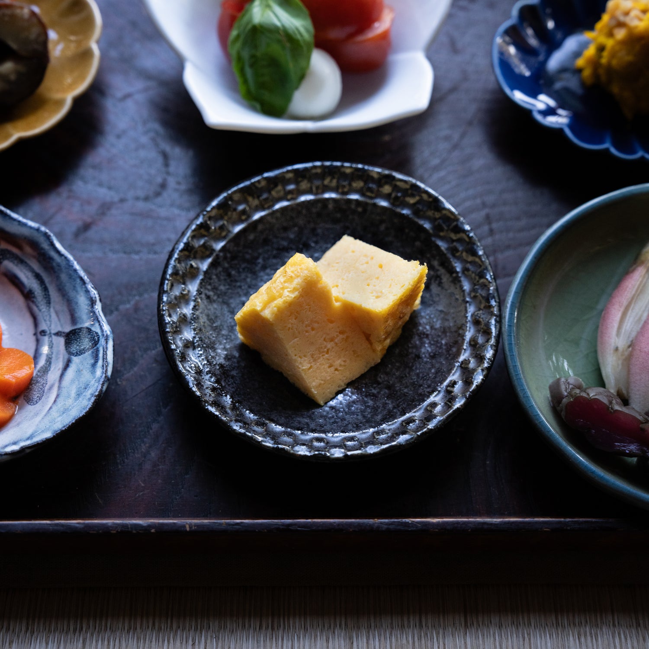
(1) is the black ceramic plate at pixel [311, 230] closer than 27 in to the camera
[A] Yes
[B] No
Solution: A
(2) I need to know which of the white mozzarella ball and point [203, 540] is farther from the camera.
[A] point [203, 540]
[B] the white mozzarella ball
Solution: B
(3) Can you tell how much farther the camera is from point [118, 71] than from point [606, 509]?
[A] 4.5 in
[B] 7.0 in
[C] 1.9 in
[D] 3.0 in
Solution: D
(4) From the black ceramic plate at pixel [311, 230], how far is the white mozzarella ball at pixel [317, 89]?
[A] 0.7 in
[B] 3.5 in
[C] 1.2 in
[D] 2.0 in
Solution: D
(5) Quick one: depth of point [537, 199]?
[A] 19.7 in
[B] 14.0 in
Solution: B
(6) In three-dimensional space, how far apart are point [203, 540] and point [537, 199]?
[A] 0.6 in
[B] 6.5 in
[C] 1.4 in
[D] 3.0 in
Solution: B
